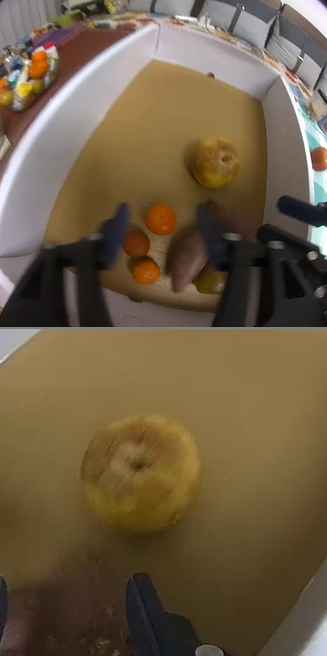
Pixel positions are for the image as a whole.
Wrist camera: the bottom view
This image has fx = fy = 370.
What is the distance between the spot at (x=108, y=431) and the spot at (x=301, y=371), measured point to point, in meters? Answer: That's roughly 0.170 m.
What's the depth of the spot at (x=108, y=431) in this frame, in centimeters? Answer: Estimated at 19.4 cm.
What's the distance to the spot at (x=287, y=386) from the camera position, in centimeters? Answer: 26.4 cm from the camera.
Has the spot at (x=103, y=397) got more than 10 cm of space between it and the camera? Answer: yes
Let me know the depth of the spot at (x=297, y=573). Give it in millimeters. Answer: Roughly 208 mm.
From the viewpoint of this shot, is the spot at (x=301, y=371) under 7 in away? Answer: no
